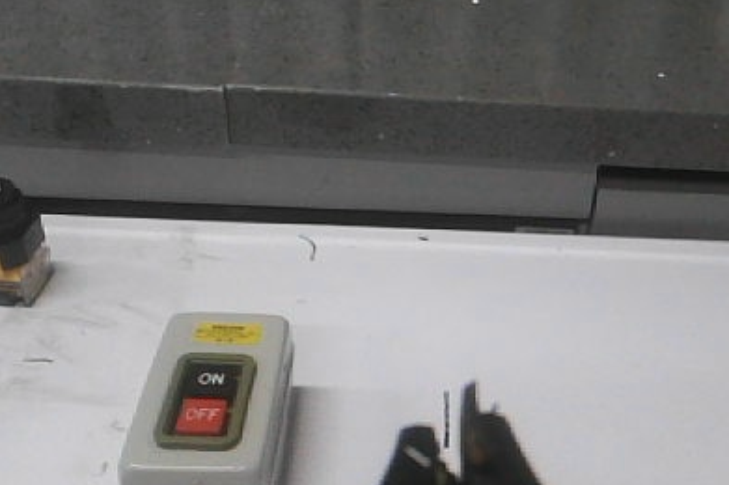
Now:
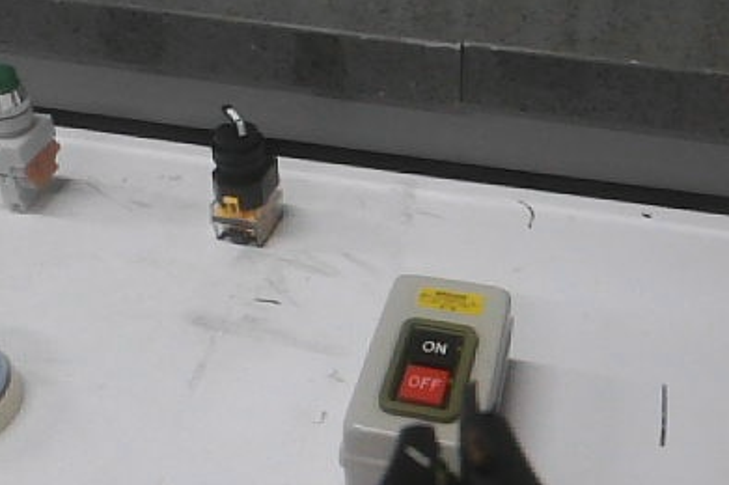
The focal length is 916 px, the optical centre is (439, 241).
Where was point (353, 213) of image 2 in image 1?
[129, 264]
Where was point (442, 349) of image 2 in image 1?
[220, 380]
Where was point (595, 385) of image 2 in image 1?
[381, 401]
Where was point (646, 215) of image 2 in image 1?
[422, 238]
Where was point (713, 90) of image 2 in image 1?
[466, 116]
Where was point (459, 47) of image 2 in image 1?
[222, 90]
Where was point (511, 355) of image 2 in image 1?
[296, 382]
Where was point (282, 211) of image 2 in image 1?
[51, 268]
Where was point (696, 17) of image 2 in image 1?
[447, 52]
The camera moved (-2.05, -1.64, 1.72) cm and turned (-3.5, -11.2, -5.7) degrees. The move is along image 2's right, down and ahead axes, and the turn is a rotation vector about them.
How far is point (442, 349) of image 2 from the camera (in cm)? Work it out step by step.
Match in image 1: (220, 380)
Lens distortion: small
With the camera's turn undone = (220, 380) rotated by (3.5, 11.2, 5.7) degrees = (394, 307)
Shift in x = 394 − 442 = -48 px
Pixels from centre = 394 − 439 = -45 px
Depth = (focal length × move right − pixels from centre × move ahead) / shift = (916 × (-2.05) − (-45) × 1.72) / (-48) = (-1877.8 − (-77.4)) / (-48) = -1800.4 / (-48) = 37.5 cm
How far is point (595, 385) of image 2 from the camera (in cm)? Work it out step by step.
Match in image 1: (381, 401)
Lens distortion: small
With the camera's turn undone = (381, 401) rotated by (3.5, 11.2, 5.7) degrees = (547, 347)
Shift in x = 547 − 595 = -48 px
Pixels from centre = 547 − 439 = 108 px
Depth = (focal length × move right − pixels from centre × move ahead) / shift = (916 × (-2.05) − 108 × 1.72) / (-48) = (-1877.8 − 185.76) / (-48) = -2063.56 / (-48) = 43.0 cm
